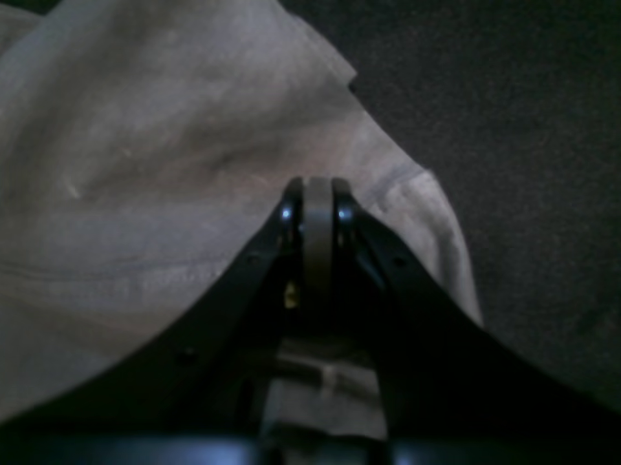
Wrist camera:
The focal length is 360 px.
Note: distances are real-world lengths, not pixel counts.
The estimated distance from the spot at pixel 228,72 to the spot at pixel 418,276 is 4 inches.
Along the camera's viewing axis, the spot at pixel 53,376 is 5 inches out.
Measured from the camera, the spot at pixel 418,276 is 3 inches away.
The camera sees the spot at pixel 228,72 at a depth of 5 inches.
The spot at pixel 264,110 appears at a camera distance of 5 inches.
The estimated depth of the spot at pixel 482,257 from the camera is 5 inches.
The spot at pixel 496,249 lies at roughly 5 inches from the camera.
